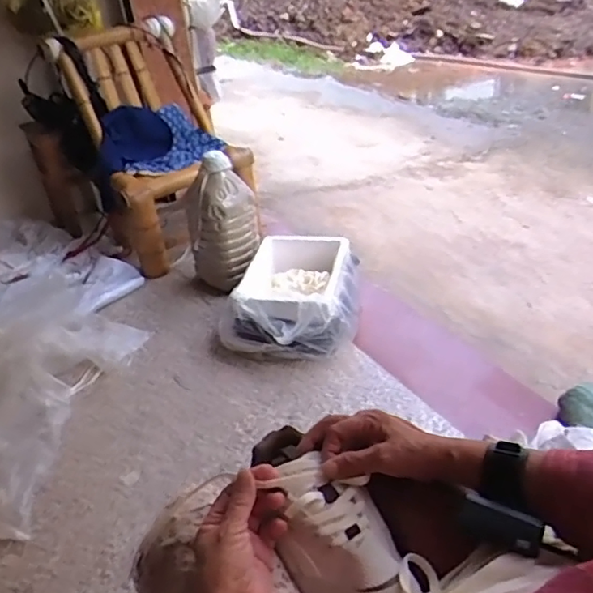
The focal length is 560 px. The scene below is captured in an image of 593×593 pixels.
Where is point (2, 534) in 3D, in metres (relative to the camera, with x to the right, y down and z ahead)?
(-0.539, 0.437, 1.027)

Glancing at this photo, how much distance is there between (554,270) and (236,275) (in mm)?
1097

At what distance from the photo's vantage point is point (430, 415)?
1.263 metres

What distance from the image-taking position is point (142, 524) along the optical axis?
3.499 feet

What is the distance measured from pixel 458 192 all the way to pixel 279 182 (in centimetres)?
85.8

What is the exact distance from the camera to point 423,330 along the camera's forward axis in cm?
155.4

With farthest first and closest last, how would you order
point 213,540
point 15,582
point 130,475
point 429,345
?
point 429,345
point 130,475
point 15,582
point 213,540

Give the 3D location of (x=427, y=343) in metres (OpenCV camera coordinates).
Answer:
(0.352, 0.125, 1.506)

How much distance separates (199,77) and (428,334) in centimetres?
170.0

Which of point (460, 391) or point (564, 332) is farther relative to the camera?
point (564, 332)

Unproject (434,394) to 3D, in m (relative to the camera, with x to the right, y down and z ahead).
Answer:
(0.329, 0.234, 1.332)

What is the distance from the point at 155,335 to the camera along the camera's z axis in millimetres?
1566

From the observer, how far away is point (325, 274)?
61.45 inches

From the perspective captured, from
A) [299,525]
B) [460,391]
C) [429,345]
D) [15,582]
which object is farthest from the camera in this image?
[429,345]

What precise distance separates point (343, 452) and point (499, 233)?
74.53 inches

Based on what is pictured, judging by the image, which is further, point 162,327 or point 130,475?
point 162,327

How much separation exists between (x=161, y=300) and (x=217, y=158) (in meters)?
0.463

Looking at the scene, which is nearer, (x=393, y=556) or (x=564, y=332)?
(x=393, y=556)

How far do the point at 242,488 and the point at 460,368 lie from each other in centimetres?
102.9

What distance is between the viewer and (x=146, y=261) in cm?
187.4

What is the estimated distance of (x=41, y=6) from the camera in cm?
186.0

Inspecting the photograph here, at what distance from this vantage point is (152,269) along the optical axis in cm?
187.4

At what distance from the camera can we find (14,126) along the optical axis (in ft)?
7.009
